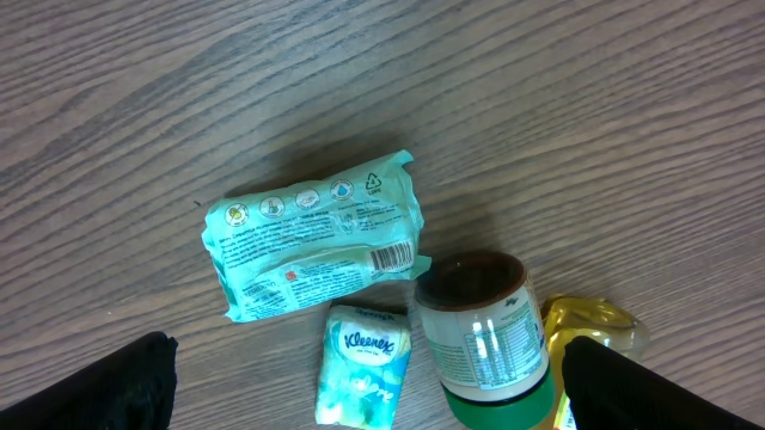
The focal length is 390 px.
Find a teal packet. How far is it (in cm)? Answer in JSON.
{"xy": [312, 239], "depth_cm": 21.6}
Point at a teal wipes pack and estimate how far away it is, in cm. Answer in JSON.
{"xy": [367, 344], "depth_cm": 23.1}
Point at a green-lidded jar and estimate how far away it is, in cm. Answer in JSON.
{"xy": [476, 300], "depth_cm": 19.8}
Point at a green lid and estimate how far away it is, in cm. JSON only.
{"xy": [534, 411], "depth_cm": 21.1}
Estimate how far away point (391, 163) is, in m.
0.215
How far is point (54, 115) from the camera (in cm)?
21.1
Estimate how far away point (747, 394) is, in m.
0.304
